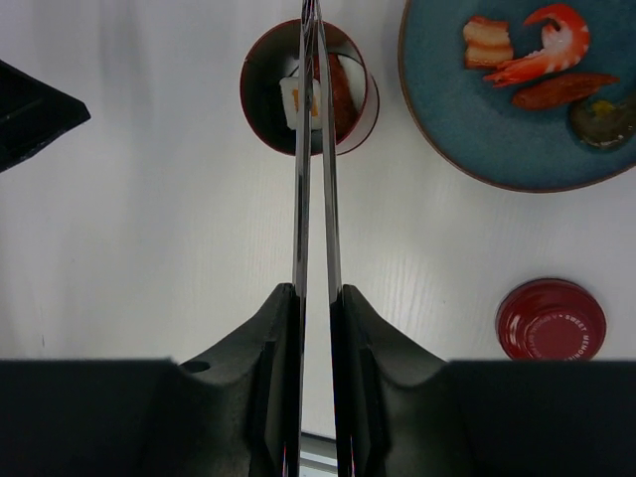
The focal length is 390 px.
Prompt: Estimate how much forward motion is left before the fingertips draw even with the red lid.
Response: 0.07 meters

Prompt: Left or right: where is the orange shrimp relative to the jaws?
Response: right

Prompt: From the jaws, how far left or right is the red lid?
Response: 0.19 meters right

Prompt: Looking at this photo, what's the depth of the plate at pixel (x=511, y=148)?
Response: 0.30 meters

Prompt: 0.4 meters forward along the gripper axis — would that still leave it short of the orange shrimp? Reply YES or NO.
Response: NO

Prompt: If I wanted my jaws lined up with the plate at pixel (x=511, y=148), how far would I slide sideways?
Response: 0.15 meters right

